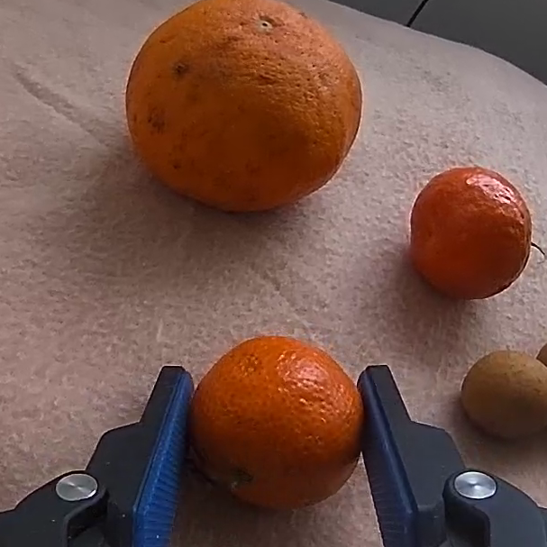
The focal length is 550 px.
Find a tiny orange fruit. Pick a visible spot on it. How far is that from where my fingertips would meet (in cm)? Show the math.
Where the fingertips would meet: pixel (274, 383), depth ≈ 13.1 cm
Tiny orange fruit: pixel (469, 248), depth ≈ 15.3 cm
Forward = object depth − fingertip depth = 15.3 − 13.1 = 2.2 cm
Right of the fingertips ≈ 5.6 cm
Down from the fingertips ≈ -3.2 cm
Straight-line distance = √(forward² + right² + down²) = √(2.2² + 5.6² + (-3.2)²) = 6.8 cm
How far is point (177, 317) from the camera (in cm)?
14.0
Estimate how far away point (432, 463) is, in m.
0.084
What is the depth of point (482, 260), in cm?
15.3
